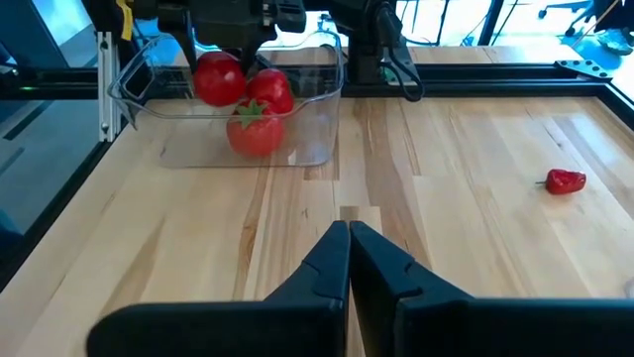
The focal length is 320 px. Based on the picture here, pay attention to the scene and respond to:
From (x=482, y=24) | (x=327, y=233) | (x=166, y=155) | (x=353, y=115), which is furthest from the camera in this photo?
(x=482, y=24)

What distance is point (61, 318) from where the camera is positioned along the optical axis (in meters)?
0.277

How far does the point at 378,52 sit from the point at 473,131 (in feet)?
0.582

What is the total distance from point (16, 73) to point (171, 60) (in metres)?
0.258

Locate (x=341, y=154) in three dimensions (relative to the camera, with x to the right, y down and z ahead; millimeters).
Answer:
(24, -34, 421)

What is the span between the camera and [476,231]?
0.333 metres

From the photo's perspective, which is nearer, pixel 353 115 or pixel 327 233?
pixel 327 233

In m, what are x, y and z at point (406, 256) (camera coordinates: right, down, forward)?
(0.020, 0.019, 0.078)

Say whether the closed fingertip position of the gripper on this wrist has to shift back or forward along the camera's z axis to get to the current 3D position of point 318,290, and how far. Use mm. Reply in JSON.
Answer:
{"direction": "back", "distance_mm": 48}

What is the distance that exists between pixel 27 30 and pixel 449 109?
2.199 metres

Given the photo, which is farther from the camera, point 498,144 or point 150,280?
point 498,144

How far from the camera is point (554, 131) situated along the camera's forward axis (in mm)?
444

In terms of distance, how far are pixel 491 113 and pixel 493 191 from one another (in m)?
0.165

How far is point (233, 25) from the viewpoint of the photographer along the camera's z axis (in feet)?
0.967

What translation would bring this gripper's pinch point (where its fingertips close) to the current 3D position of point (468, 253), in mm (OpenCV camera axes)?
(133, 54, 207)

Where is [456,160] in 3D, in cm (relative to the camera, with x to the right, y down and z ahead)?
(17.0, -2.5, 40.9)

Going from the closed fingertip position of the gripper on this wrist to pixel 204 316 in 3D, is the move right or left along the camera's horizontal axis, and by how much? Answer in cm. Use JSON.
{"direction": "left", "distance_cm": 2.3}

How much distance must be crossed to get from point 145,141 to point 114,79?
3.70 inches

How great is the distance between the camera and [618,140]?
0.428m

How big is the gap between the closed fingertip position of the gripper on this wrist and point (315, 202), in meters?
0.257

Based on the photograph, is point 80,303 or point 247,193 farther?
point 247,193

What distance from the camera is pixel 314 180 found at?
389 mm

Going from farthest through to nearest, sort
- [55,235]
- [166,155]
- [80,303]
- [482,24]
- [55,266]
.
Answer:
[482,24] → [166,155] → [55,235] → [55,266] → [80,303]

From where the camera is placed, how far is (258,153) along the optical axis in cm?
39.0

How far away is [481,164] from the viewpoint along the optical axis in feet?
1.319

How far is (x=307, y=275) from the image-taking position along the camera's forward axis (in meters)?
0.067

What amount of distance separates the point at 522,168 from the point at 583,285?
15.4 cm
